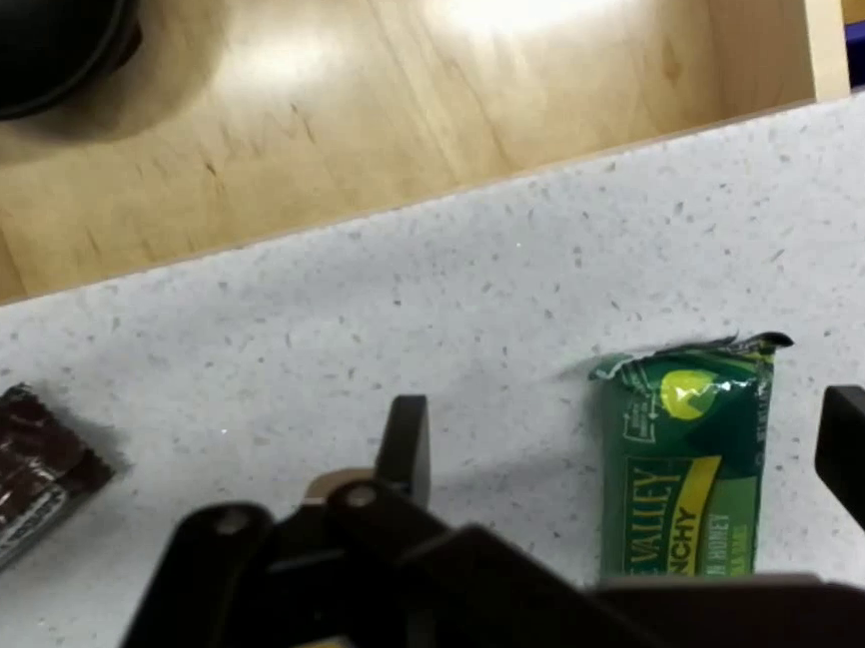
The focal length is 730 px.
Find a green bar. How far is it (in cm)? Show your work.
Pixel: (685, 464)
Edges: (601, 461), (765, 453)
Size in pixels = √((765 − 601)² + (461 − 453)²) = 164 px
Actual size ≈ 4.3 cm
Depth = focal length × actual size ÷ size in pixels = 730 × 4.3 ÷ 164 = 19.1 cm
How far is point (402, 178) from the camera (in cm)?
34.2
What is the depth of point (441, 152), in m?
0.340
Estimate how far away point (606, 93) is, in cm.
33.7
